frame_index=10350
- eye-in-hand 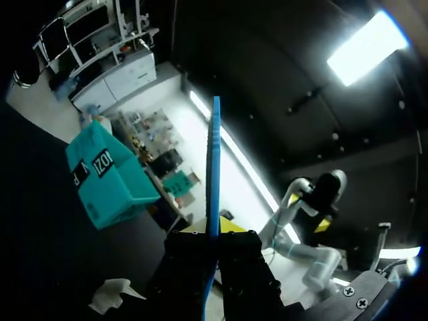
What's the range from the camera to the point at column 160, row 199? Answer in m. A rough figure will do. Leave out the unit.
2.6
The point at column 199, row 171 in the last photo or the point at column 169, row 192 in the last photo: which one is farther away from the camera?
point at column 199, row 171 in the last photo
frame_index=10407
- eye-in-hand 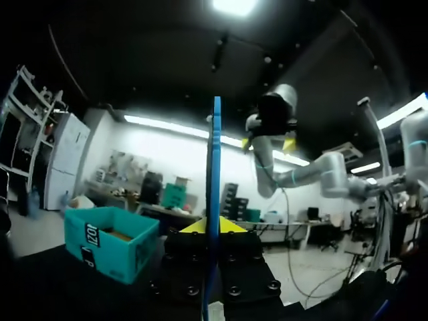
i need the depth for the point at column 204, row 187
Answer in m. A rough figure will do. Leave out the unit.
3.2
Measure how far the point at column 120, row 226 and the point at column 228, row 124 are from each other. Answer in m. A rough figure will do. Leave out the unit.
3.2
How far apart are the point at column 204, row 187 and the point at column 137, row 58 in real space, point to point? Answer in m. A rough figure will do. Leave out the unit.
3.2
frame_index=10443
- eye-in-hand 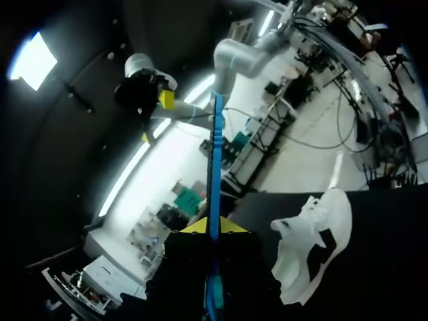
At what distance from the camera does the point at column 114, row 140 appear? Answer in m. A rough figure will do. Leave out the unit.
2.6
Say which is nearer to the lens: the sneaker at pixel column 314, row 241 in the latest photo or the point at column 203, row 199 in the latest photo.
sneaker at pixel column 314, row 241 in the latest photo
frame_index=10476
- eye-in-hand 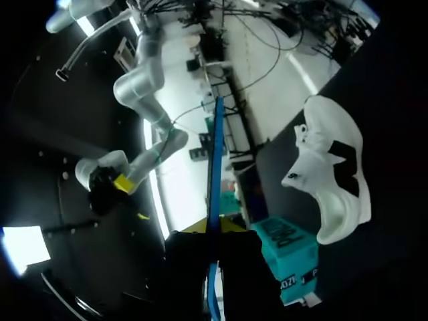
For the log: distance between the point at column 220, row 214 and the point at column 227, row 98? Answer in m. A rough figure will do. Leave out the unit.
2.9
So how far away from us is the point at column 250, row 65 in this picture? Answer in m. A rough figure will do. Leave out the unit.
2.1
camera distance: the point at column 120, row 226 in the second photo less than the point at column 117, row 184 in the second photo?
Yes.
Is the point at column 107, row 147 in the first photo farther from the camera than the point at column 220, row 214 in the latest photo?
No.
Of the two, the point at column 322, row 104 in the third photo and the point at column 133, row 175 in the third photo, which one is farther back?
point at column 133, row 175 in the third photo
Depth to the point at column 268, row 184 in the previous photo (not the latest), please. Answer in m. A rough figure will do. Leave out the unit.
2.5
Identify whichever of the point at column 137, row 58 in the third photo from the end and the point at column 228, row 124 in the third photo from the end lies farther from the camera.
point at column 228, row 124 in the third photo from the end
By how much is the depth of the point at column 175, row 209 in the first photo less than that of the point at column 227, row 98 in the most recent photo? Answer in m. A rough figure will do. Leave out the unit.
1.1
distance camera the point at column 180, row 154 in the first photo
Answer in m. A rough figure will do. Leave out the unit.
3.2
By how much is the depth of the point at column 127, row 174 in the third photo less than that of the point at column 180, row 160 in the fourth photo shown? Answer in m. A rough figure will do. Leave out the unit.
0.5
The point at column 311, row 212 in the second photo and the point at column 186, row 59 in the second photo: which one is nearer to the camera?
point at column 186, row 59 in the second photo
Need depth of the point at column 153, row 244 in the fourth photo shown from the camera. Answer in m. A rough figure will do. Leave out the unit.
2.9
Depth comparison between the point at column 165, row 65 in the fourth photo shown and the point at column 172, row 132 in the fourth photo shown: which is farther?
point at column 165, row 65 in the fourth photo shown
